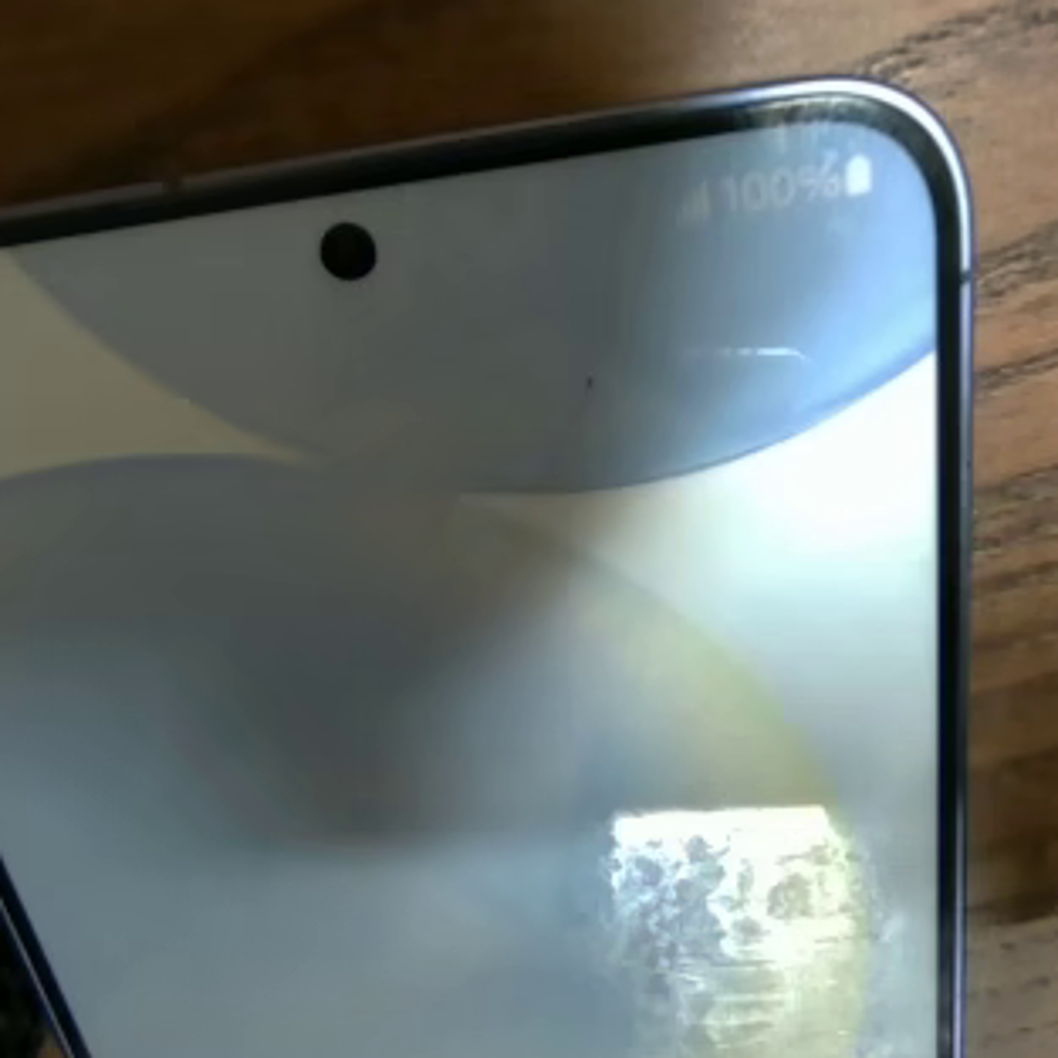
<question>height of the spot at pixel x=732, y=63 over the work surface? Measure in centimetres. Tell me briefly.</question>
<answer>Its height is 0 centimeters.</answer>
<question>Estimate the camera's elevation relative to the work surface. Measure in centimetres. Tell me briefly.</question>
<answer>The camera is at 8 centimeters.</answer>
